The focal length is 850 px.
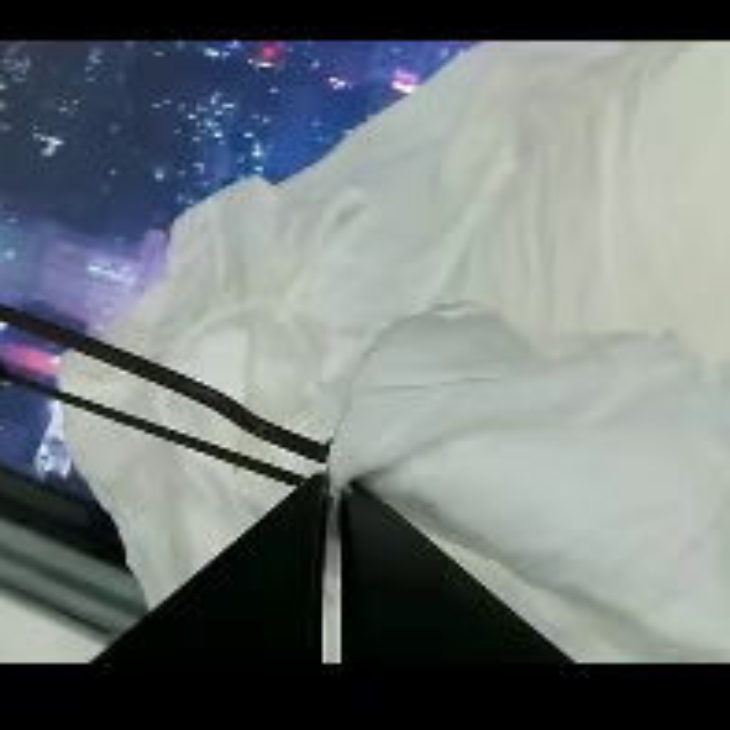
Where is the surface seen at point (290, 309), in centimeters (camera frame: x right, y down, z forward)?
(-4.2, -3.1, 47.6)

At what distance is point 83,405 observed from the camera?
507mm

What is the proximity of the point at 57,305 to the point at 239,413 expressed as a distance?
139 mm

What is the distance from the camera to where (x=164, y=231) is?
0.51 metres

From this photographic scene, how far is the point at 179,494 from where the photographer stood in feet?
1.61

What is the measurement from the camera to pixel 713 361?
0.41 metres

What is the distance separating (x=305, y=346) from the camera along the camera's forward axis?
0.47 metres

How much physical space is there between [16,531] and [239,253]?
23.1 centimetres

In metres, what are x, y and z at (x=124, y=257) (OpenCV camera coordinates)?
(-0.146, -0.065, 0.510)

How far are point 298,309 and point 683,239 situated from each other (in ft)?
0.66

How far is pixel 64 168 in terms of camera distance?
1.716 ft

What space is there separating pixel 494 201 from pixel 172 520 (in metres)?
0.26

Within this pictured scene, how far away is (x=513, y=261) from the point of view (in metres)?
0.44

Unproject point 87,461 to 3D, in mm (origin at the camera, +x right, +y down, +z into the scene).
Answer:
(-169, 58, 507)

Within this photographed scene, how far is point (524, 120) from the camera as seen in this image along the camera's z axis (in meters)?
0.45

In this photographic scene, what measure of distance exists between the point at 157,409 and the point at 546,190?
0.25 meters

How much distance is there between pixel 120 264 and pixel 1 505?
0.574ft

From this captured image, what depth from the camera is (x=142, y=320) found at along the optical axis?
0.50 m
